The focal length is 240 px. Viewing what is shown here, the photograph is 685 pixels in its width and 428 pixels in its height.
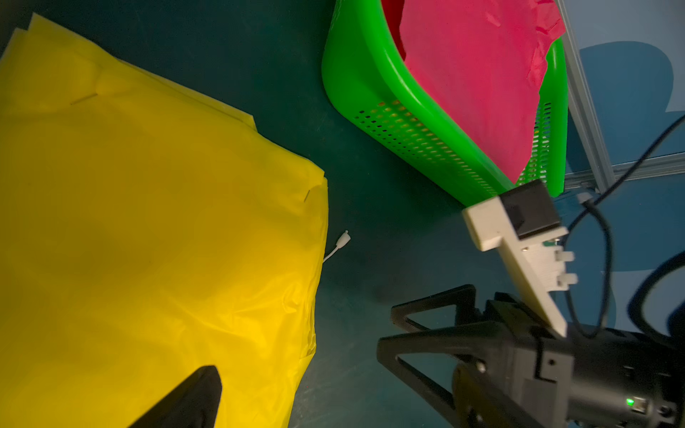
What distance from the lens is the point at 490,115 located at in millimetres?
239

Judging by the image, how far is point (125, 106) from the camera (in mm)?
134

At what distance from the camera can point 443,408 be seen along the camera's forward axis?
140mm

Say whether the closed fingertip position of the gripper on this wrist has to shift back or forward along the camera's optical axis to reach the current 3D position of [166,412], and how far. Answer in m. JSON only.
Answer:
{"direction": "back", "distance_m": 0.028}

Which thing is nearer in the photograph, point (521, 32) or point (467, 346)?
point (467, 346)

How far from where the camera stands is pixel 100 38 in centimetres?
13.6

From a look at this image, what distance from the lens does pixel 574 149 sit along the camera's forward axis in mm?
619

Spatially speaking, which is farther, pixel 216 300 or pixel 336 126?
pixel 336 126

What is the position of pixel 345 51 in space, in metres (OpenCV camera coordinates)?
(0.004, -0.111, 0.167)

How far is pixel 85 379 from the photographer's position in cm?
12.0

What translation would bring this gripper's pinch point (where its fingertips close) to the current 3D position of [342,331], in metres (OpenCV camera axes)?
(0.003, 0.046, 0.129)

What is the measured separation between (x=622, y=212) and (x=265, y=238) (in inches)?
35.49

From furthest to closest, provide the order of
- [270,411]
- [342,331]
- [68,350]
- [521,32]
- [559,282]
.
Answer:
[521,32] > [342,331] > [270,411] > [559,282] > [68,350]

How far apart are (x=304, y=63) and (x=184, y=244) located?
0.168m

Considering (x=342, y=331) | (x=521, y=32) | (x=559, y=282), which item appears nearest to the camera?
(x=559, y=282)

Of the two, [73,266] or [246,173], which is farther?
[246,173]

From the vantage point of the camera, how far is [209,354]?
0.151m

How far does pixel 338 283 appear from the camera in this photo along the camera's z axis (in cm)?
22.2

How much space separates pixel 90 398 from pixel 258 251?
106mm

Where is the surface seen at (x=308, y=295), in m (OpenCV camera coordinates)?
(-0.024, 0.054, 0.188)

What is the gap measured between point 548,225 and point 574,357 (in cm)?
7.5

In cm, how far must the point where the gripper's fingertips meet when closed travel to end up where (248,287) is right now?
9.4

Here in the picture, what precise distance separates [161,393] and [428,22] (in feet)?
0.983

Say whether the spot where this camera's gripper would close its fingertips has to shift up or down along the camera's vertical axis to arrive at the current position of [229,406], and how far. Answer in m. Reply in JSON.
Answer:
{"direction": "down", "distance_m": 0.064}

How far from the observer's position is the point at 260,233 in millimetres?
170

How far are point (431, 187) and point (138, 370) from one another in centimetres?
30.9

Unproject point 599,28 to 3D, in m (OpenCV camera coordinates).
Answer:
(0.466, -0.325, 0.429)
